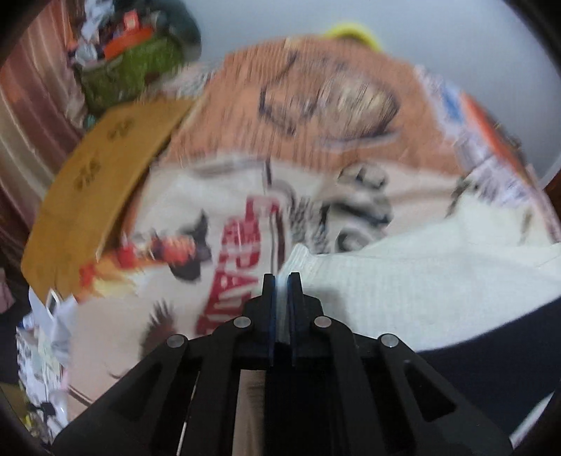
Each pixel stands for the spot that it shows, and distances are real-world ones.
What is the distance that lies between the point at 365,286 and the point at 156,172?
0.777 ft

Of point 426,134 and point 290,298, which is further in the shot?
point 426,134

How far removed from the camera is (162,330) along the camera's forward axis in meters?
0.122

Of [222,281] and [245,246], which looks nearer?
[222,281]

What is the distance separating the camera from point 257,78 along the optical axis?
1.008ft

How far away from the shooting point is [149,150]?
30.5cm

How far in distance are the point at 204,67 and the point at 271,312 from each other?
0.737m

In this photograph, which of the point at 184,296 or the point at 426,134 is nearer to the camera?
the point at 184,296

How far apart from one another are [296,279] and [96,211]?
334 millimetres

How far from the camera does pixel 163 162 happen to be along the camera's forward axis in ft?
0.747

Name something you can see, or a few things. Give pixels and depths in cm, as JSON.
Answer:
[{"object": "printed bed cover", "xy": [316, 122], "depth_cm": 28.7}]

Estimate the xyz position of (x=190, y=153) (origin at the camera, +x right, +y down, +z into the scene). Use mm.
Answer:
(-111, -90, 239)

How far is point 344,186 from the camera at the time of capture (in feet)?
0.684

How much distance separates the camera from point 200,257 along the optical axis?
176 mm

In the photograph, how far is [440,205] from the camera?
165 millimetres

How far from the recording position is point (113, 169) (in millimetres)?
287

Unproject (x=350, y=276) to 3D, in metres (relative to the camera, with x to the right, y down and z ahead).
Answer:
(0.045, 0.032, 0.132)

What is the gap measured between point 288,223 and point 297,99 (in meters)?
0.225
